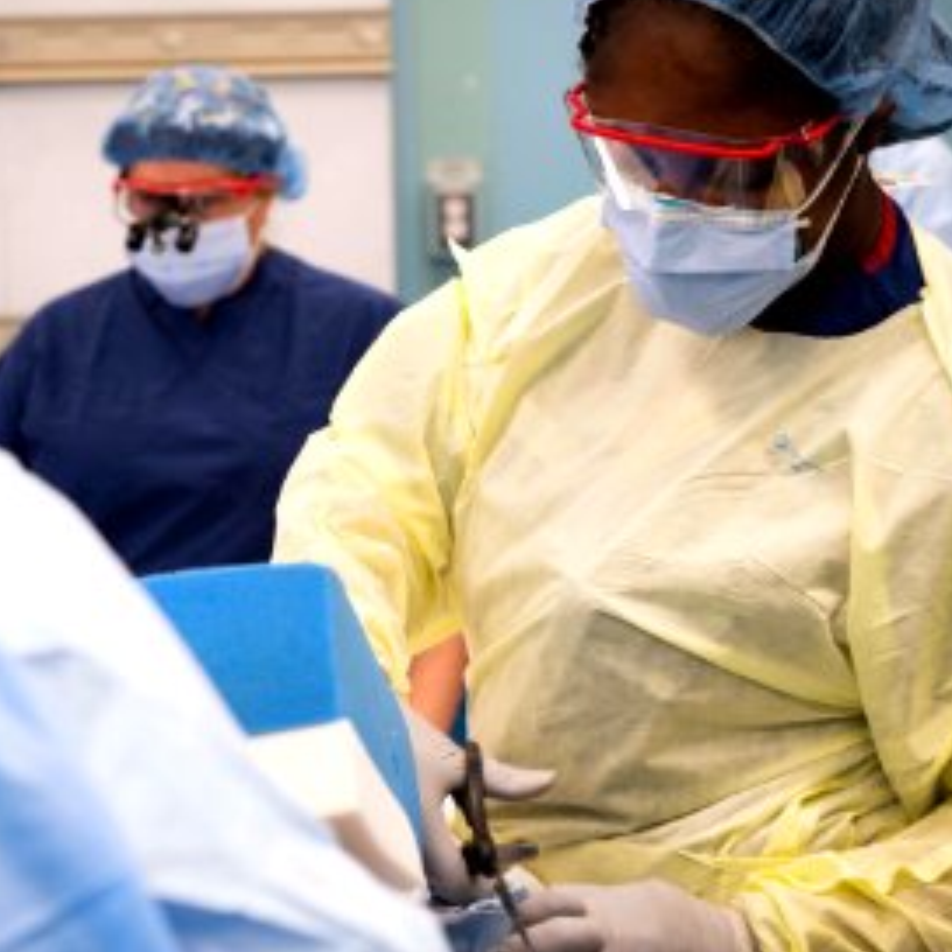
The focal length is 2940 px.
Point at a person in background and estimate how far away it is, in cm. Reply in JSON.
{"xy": [183, 337], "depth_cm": 282.4}
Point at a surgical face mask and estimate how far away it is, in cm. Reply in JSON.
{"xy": [715, 257], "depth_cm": 193.0}
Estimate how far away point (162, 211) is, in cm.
283.4
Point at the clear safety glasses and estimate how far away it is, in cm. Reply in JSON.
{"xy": [708, 162], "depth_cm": 193.0}
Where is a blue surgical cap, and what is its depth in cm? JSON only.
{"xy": [208, 127], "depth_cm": 284.5}
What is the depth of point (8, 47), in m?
3.433
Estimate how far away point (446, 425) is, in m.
2.019
